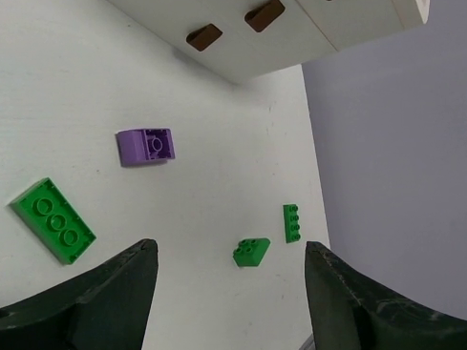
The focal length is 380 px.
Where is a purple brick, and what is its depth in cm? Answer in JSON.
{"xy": [146, 146], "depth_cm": 35.6}
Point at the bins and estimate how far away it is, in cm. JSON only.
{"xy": [232, 13], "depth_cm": 36.9}
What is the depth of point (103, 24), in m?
0.352
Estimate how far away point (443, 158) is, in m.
0.698
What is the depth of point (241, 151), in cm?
53.3
